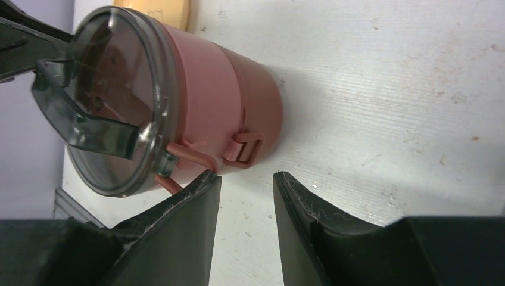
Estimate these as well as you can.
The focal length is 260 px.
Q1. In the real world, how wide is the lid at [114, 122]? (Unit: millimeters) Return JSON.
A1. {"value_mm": 82}

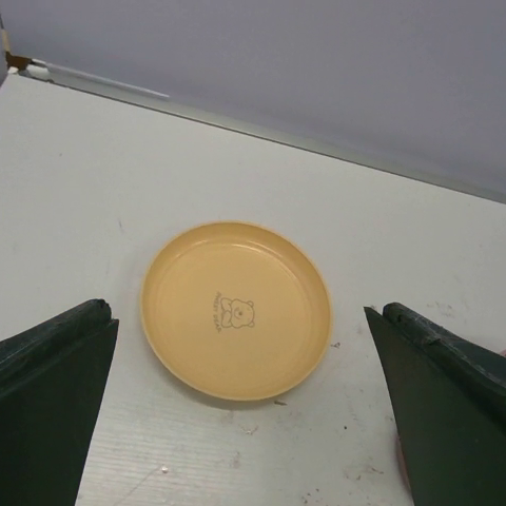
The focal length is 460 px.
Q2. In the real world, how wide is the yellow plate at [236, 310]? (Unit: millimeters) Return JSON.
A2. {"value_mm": 196}

